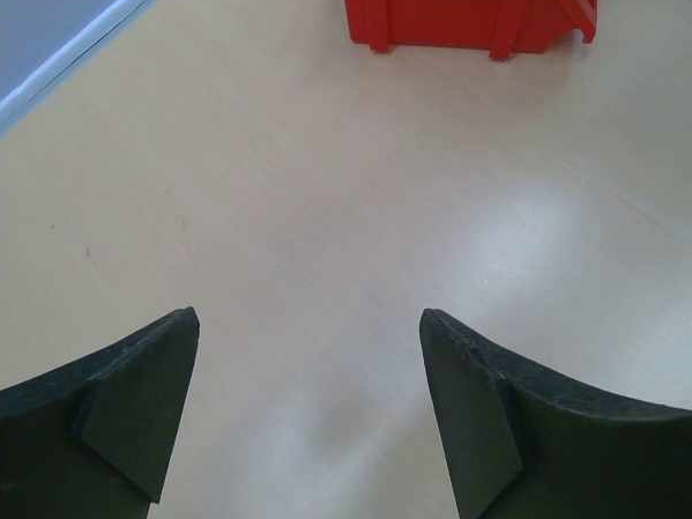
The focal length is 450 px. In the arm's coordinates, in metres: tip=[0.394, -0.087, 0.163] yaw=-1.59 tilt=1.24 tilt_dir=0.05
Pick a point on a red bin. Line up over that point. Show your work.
Red bin: at (503, 19)
Where the gripper would land: (363, 370)
Error right in the picture ≈ 0.108 m
Error up in the picture ≈ 0.219 m
Picture right, in the arm's axes = (cos(yaw), sin(yaw)) = (cos(-1.59), sin(-1.59)) = (-0.019, -1.000)
Picture up, in the arm's axes = (-sin(yaw), cos(yaw)) = (1.000, -0.019)
Move = error right × picture right + error up × picture up = 0.108 × (-0.019, -1.000) + 0.219 × (1.000, -0.019) = (0.217, -0.112) m
Goal = tip + move = (0.394, -0.087) + (0.217, -0.112) = (0.611, -0.199) m
Distance to move = √(0.217² + (-0.112)²) = 0.244 m
Lined up to begin with (within 0.02 m)? 0.244 ≥ 0.02, so no
